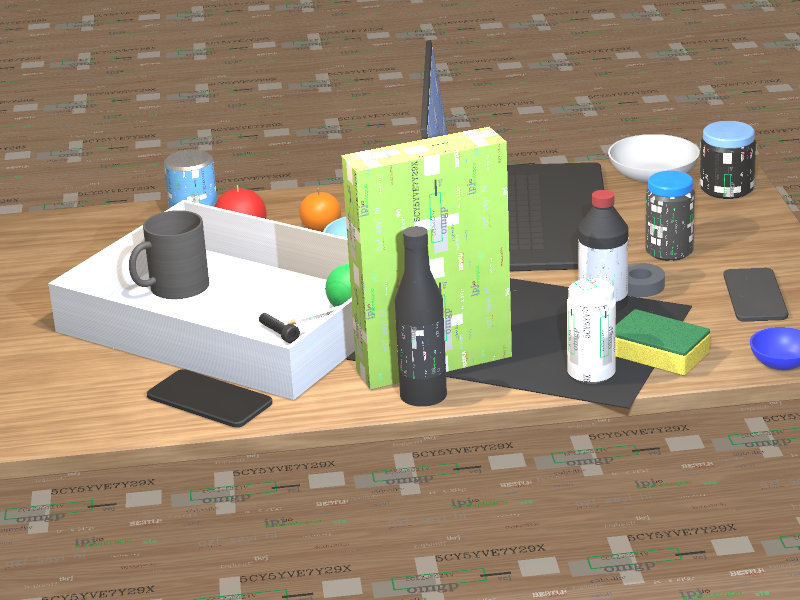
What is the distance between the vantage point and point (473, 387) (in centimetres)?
245.3

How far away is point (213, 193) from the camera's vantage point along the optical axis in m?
2.89

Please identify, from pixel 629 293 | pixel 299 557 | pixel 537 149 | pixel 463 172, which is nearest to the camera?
pixel 463 172

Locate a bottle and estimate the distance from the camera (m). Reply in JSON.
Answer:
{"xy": [420, 326], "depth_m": 2.364}

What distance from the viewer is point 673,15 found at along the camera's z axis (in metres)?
6.37

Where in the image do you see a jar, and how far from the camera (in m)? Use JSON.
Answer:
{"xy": [670, 215], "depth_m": 2.702}

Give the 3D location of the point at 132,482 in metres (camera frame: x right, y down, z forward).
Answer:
(-0.559, 0.381, 4.001)

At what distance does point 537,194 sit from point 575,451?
120.4 centimetres

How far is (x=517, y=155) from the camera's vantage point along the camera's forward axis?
5.41 meters

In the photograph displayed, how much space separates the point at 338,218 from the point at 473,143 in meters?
0.54

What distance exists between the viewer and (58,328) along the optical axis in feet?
8.64

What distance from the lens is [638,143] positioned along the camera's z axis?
3.05m

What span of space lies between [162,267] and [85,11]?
420.8 centimetres

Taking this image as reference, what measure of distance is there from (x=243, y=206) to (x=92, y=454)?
0.59 m

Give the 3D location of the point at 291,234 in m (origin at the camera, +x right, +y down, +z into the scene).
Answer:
(-0.155, -0.093, 2.731)

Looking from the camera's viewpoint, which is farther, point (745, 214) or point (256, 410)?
point (745, 214)

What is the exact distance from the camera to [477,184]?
238.3 cm

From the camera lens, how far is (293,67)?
611.5 centimetres

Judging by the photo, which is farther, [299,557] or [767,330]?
[299,557]
